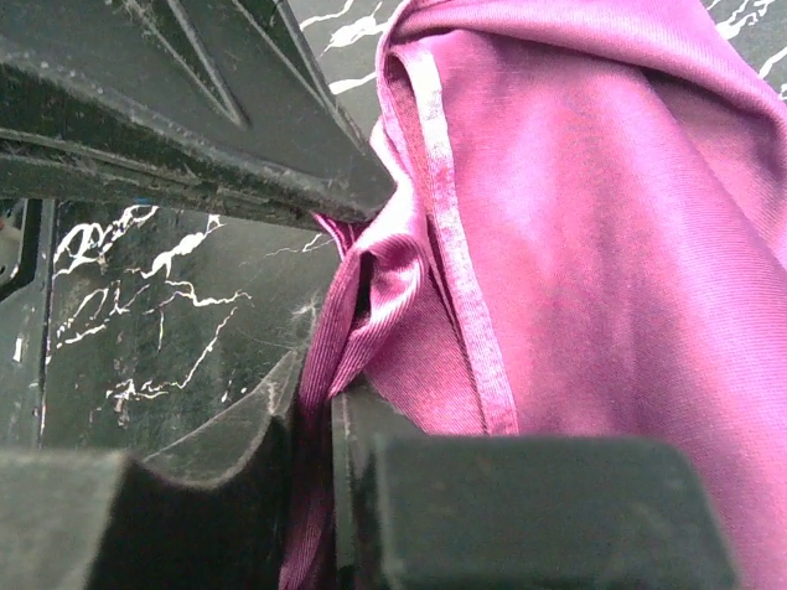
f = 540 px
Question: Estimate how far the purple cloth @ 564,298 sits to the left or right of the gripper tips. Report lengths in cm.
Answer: 6.0 centimeters to the right.

